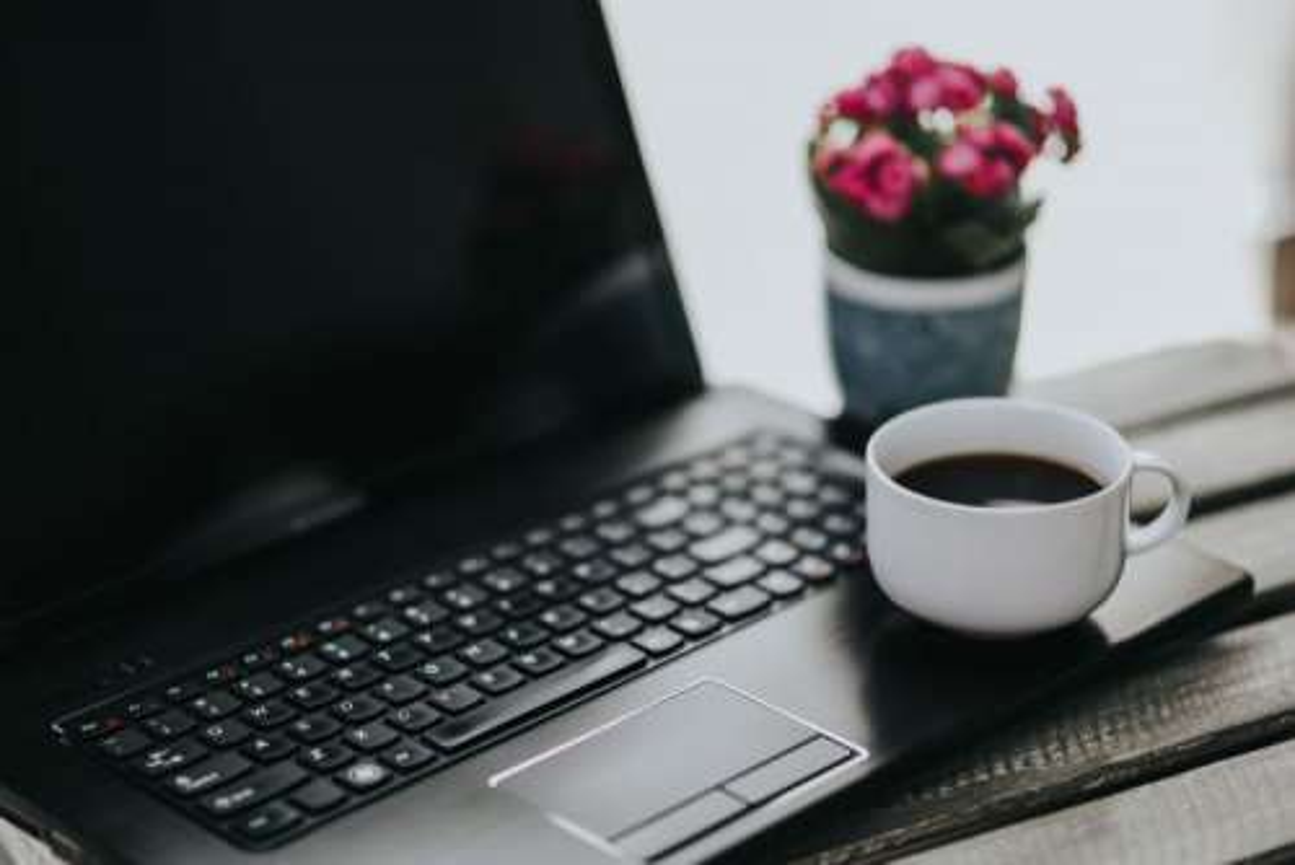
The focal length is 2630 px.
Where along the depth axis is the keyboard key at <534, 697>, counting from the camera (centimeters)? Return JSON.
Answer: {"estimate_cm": 94.9}
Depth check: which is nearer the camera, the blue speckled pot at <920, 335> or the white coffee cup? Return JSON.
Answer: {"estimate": "white coffee cup"}
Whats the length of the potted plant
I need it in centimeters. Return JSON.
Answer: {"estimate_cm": 14.9}
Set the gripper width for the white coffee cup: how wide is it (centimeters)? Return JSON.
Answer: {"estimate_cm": 8.5}
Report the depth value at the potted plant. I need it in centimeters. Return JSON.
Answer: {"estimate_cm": 110.9}
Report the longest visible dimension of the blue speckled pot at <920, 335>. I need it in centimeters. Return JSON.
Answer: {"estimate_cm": 8.0}
